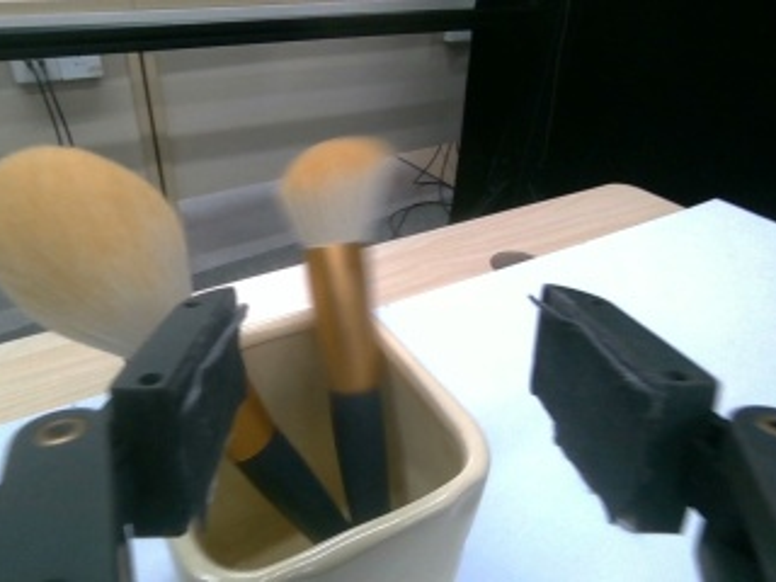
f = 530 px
Width across the gold ferrule located at (338, 282), please. (Unit: centimetres)
1.6 cm or so.
Determine the length of the gold ferrule located at (338, 282). (Unit: centimetres)
It's about 4.5 cm long.
Work out whether the makeup brush located at (73, 226) or the gold ferrule located at (338, 282) is the more distant one.
The gold ferrule is more distant.
